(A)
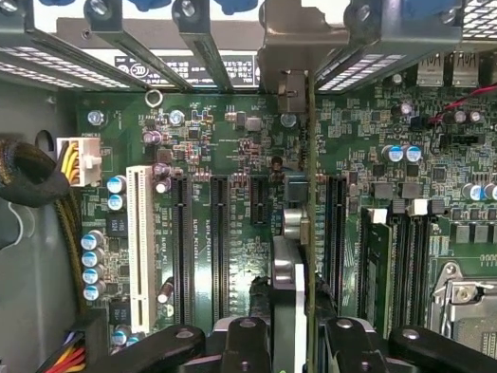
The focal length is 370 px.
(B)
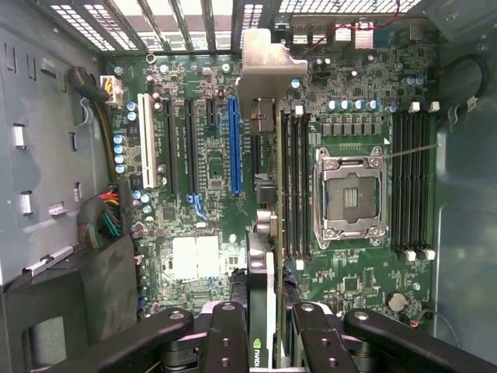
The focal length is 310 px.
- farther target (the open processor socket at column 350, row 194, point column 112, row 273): open processor socket at column 350, row 194
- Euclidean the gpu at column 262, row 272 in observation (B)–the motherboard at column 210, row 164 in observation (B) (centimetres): 18.2
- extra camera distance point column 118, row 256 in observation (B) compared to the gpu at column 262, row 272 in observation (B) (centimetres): 11.1
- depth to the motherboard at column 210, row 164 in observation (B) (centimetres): 29.8
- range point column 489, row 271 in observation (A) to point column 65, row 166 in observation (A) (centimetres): 22.7
